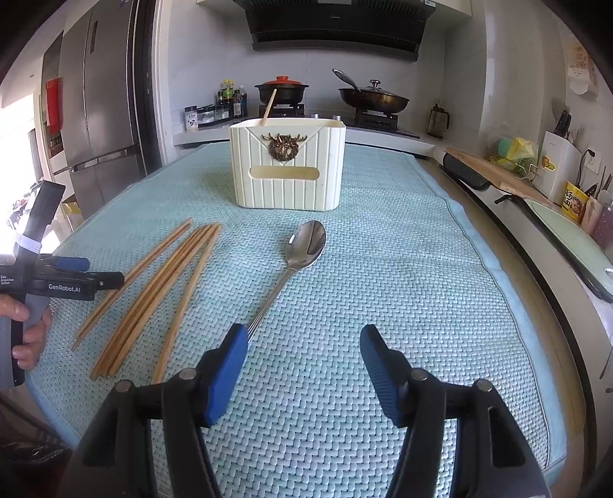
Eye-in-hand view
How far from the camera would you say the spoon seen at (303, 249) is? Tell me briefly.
About 247 mm.

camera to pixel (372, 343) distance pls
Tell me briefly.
Looks like 94 mm.

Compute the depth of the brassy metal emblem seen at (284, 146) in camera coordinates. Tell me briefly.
I'd say 280 mm.

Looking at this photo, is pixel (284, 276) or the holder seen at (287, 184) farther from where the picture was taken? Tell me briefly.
The holder seen at (287, 184) lies farther out.

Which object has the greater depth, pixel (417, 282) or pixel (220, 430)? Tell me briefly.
Probably pixel (417, 282).

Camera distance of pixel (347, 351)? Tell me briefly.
The camera is 173 mm from pixel (347, 351).

